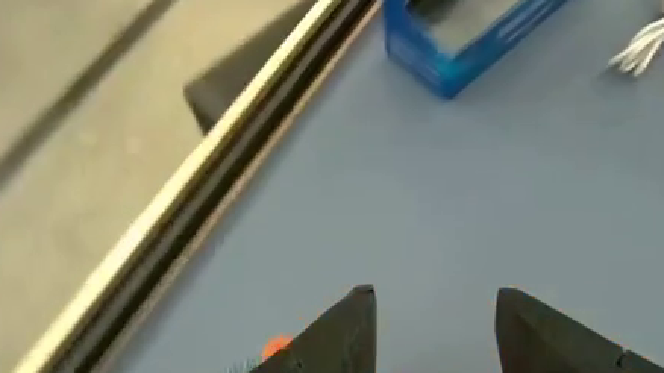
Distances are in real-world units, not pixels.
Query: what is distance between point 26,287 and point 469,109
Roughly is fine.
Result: around 1.68 metres
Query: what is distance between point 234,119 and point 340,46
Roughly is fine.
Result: around 0.11 metres
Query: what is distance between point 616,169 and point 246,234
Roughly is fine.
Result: around 0.25 metres
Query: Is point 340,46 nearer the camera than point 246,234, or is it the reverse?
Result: point 246,234
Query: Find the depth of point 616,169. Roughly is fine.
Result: around 0.32 metres
